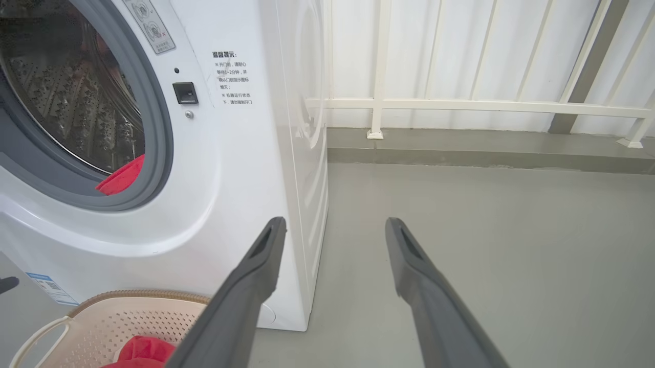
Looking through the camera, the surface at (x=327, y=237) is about 76.6 cm away.
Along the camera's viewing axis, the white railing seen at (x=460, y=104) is 111.0 cm out.
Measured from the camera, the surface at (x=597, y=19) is 90.8 cm away.
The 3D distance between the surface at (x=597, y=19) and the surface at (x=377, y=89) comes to 90.4 cm.
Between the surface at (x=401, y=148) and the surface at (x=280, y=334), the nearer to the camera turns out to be the surface at (x=280, y=334).
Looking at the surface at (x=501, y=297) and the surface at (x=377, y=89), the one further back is the surface at (x=377, y=89).
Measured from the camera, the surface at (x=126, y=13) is 22.7 cm away.
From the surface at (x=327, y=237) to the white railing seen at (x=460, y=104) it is 88.1 cm.
